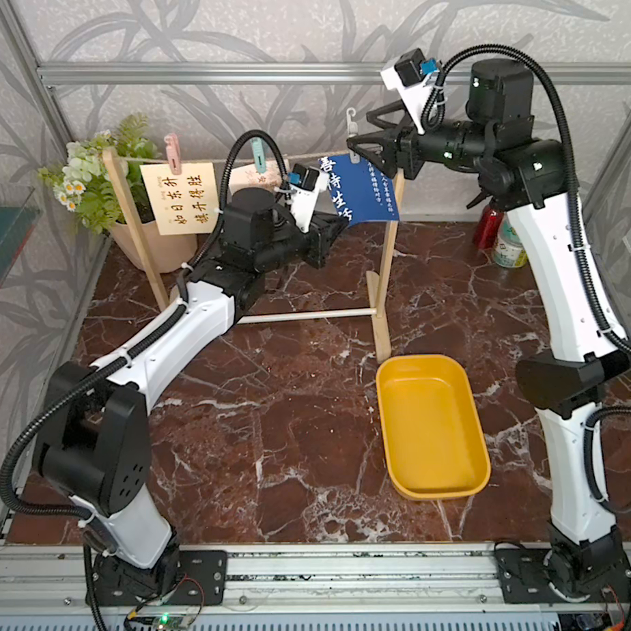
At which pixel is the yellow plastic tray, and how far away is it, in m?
(430, 393), 0.945 m
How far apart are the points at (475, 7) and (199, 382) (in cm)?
85.1
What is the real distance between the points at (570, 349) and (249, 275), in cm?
38.3
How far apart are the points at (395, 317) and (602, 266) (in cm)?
54.7
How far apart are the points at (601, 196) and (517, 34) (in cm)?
47.1
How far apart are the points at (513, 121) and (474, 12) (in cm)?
45.2
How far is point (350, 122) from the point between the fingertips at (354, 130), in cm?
1.2
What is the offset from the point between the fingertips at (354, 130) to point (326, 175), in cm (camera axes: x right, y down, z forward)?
-4.0, 5.9, 2.6
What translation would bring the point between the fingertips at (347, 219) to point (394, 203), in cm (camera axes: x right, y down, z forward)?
7.1, -2.2, -3.6
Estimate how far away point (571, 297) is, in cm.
53.6
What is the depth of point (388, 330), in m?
1.017
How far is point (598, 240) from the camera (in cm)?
122.8
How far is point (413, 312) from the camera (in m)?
1.060
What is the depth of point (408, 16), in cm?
90.8
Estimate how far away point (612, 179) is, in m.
1.136
